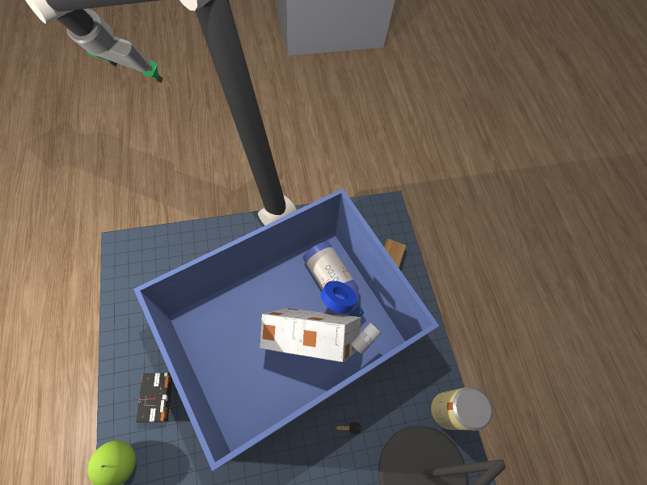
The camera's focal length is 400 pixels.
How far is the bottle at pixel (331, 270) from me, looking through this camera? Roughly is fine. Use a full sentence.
From the viewpoint of this photo, the bottle at pixel (331, 270) is 791 mm away.
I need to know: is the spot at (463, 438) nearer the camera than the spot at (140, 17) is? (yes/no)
Yes
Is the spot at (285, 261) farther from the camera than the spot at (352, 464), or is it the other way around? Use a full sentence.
As for the spot at (285, 261) and the spot at (352, 464), the farther away is the spot at (285, 261).
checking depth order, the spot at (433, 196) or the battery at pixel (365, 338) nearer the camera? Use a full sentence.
From the camera's viewpoint, the closer of the spot at (433, 196) and the battery at pixel (365, 338) is the battery at pixel (365, 338).
